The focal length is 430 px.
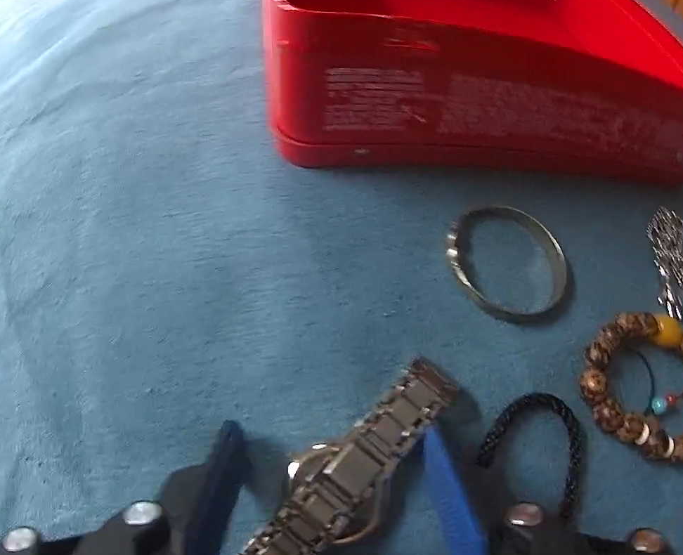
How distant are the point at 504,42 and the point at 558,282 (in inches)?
3.60

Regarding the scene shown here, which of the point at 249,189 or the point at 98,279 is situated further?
the point at 249,189

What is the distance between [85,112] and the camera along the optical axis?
181mm

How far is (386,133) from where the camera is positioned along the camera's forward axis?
6.21 inches

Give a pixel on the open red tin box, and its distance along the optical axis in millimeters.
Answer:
(473, 98), 146 millimeters

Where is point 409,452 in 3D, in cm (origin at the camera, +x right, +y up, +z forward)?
(2.0, -5.1, 11.9)

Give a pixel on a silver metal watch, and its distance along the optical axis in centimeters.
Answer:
(354, 486), 10.3 centimeters

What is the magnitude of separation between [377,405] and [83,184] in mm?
148

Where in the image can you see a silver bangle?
[508, 263]

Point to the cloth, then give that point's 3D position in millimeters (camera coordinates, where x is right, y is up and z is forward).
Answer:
(51, 218), at (-119, 28, 148)

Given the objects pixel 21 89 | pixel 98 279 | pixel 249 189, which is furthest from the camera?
pixel 21 89

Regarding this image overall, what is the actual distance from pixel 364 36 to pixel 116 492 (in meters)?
0.157

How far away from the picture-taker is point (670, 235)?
0.175 m

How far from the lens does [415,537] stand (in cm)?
10.7

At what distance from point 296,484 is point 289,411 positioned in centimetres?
2.3

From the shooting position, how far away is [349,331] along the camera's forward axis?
136 mm

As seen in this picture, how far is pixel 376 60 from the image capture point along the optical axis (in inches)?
5.07

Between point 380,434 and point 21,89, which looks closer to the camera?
point 380,434

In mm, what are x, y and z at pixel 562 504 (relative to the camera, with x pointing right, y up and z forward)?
(73, -72, 113)

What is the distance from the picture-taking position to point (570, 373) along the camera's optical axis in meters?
0.137

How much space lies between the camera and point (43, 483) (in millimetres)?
100
